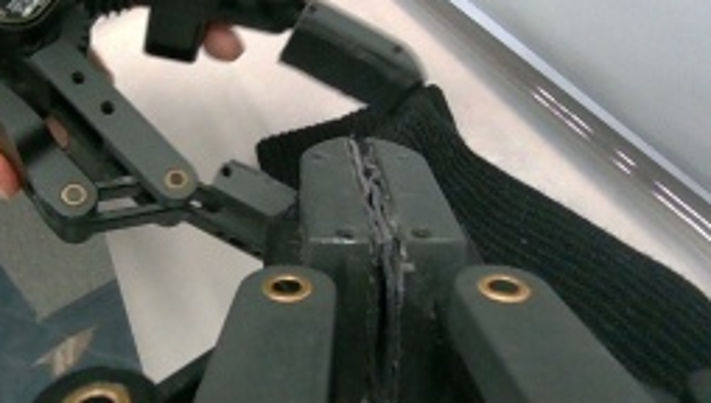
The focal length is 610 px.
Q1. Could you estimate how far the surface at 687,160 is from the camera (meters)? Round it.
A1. 0.20 metres.

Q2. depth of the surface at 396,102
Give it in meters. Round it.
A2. 0.19 metres.

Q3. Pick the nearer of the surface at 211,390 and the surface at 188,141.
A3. The surface at 211,390.

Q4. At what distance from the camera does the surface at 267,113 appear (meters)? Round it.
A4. 0.26 metres.

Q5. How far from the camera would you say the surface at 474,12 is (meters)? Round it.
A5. 0.27 metres.

